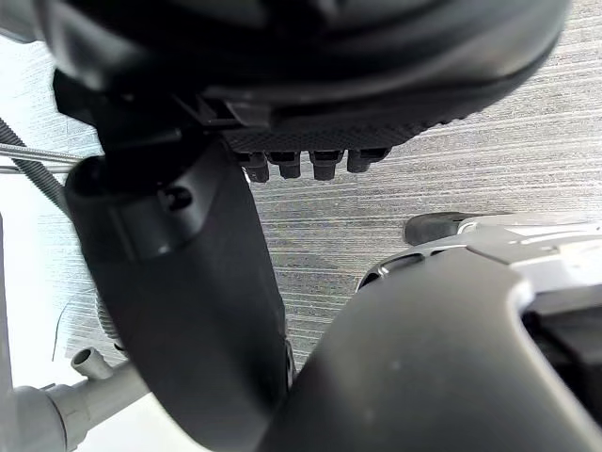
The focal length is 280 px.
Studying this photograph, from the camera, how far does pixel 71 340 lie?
35.44 inches

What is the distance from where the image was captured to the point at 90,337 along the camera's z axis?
867mm

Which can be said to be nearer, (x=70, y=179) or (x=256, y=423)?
(x=70, y=179)

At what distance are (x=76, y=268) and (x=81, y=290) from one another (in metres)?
0.069

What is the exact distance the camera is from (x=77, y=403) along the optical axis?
273 millimetres

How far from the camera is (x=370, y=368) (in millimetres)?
60

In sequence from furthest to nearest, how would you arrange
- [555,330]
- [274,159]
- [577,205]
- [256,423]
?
[577,205], [274,159], [256,423], [555,330]

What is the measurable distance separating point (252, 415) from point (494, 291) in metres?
0.068

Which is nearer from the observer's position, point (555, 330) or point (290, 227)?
point (555, 330)

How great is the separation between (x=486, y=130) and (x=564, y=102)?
0.123 metres

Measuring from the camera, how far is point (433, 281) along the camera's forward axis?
0.083m

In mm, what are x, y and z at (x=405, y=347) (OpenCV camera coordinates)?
(22, 26, 63)

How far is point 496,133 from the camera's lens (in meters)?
0.506

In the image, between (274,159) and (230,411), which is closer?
(230,411)

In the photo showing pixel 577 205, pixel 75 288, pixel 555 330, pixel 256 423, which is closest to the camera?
pixel 555 330

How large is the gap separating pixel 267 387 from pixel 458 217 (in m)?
0.535

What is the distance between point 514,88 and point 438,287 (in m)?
0.051

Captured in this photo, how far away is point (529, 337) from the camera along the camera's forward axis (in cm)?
4.4

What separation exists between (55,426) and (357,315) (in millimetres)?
329

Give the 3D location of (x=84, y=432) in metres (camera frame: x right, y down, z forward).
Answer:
(-0.225, 0.205, 0.282)

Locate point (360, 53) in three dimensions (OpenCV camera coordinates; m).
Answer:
(0.009, -0.031, 0.049)

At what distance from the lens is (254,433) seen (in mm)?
67

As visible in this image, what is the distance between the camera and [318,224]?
0.629 meters
